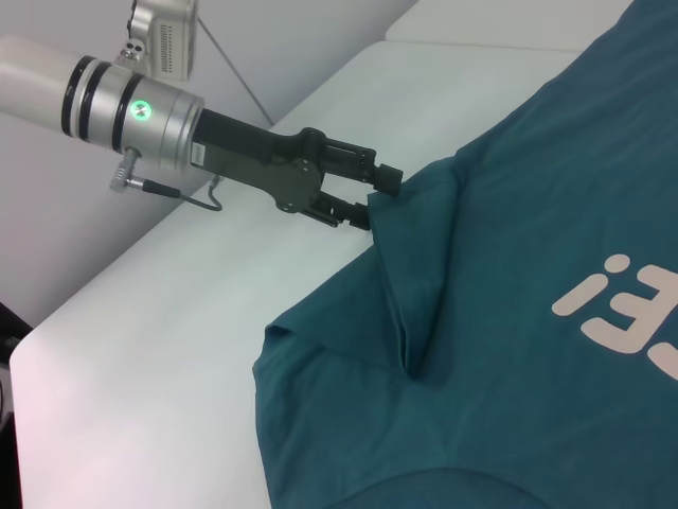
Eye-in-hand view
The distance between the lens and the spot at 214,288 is 611 millimetres.
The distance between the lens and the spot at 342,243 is 541 millimetres.
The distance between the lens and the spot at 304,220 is 606 millimetres.
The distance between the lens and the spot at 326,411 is 406 millimetres.
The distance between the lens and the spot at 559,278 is 381 millimetres.
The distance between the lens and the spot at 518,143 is 496 millimetres.
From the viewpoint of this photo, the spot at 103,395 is 594 millimetres away.
